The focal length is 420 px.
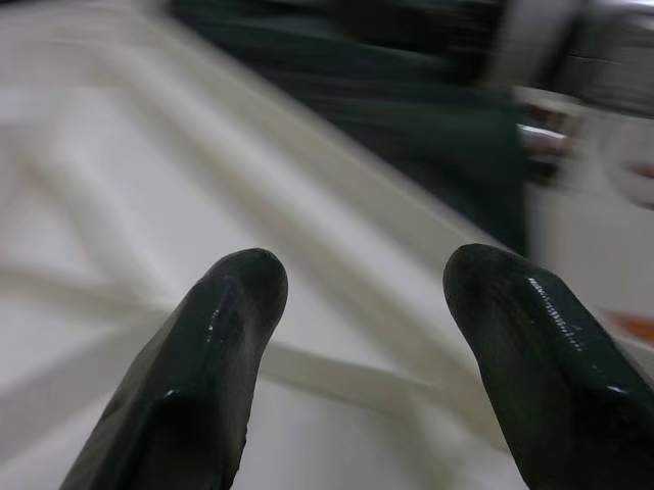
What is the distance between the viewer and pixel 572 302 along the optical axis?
0.212 ft

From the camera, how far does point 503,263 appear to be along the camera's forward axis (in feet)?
0.258

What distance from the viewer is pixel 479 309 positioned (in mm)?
82

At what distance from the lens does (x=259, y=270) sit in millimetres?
87

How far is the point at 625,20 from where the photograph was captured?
168mm

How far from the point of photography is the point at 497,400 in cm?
7.7

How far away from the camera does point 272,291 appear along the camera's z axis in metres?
0.089

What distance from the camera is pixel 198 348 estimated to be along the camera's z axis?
6.0cm
